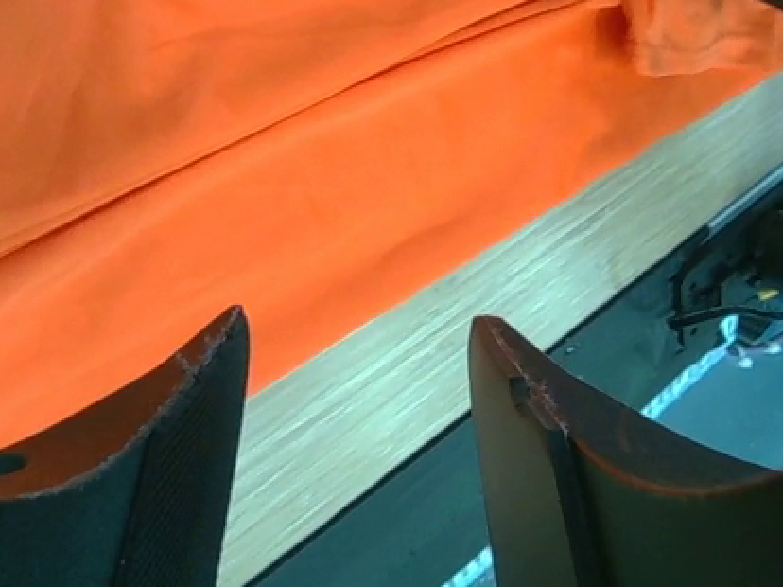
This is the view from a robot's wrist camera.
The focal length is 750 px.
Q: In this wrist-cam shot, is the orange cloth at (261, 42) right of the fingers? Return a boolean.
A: false
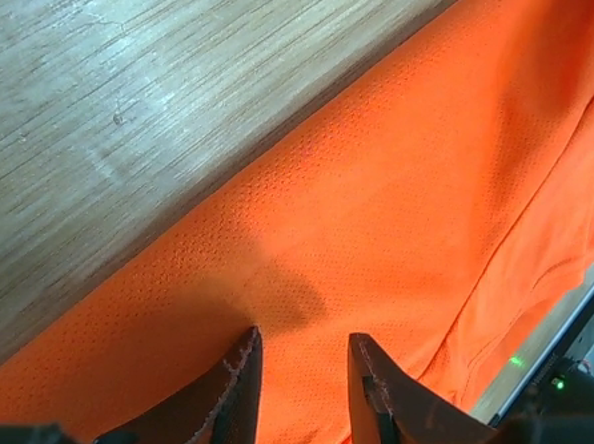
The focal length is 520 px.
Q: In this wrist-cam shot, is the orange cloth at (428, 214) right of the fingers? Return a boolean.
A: true
